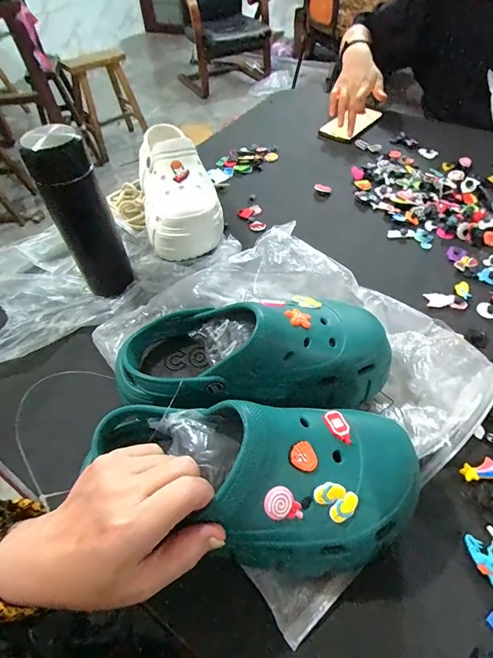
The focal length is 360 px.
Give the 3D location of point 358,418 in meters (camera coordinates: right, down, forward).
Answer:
(0.089, 0.071, 0.286)

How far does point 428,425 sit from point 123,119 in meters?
2.455

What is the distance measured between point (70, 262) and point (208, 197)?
0.219 meters

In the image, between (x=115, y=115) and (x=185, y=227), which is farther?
(x=115, y=115)

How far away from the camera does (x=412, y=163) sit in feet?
2.183

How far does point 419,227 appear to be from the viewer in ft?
1.819

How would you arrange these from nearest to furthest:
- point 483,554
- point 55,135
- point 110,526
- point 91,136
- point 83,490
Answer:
1. point 110,526
2. point 83,490
3. point 483,554
4. point 55,135
5. point 91,136

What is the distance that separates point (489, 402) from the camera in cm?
33.5

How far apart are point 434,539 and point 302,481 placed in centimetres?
16.3

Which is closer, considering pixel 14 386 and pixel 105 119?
pixel 14 386

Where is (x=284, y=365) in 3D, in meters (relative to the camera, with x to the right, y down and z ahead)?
(0.033, 0.031, 0.309)

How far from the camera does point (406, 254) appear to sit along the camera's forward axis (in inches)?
20.92

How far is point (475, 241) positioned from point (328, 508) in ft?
1.564

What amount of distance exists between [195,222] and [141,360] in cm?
23.2

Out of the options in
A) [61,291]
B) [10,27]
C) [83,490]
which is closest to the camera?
[83,490]

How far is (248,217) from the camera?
1.924 ft

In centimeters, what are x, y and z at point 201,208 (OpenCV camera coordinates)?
(-6.1, -16.5, 49.3)

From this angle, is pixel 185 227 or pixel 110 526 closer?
pixel 110 526

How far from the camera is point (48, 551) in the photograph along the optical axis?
21.0 cm

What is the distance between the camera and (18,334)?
0.426 m

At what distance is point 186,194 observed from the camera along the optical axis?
0.493 metres

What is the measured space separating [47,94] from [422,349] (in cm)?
204.0

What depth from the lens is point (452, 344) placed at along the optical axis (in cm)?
36.6
